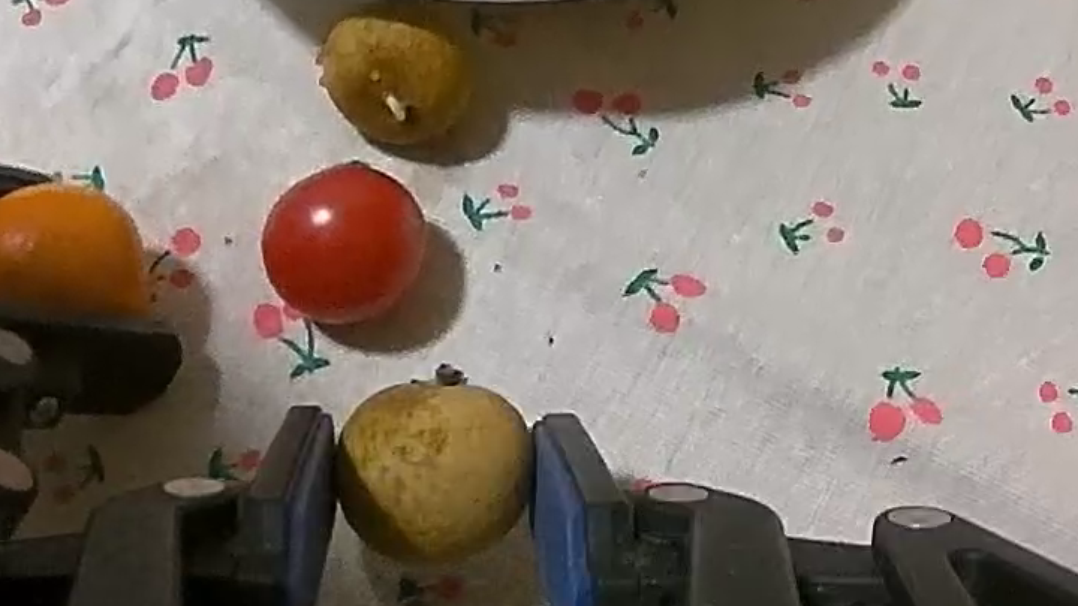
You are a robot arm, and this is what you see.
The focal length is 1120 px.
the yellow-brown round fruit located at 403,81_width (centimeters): 2.9
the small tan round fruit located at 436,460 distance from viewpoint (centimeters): 13.7
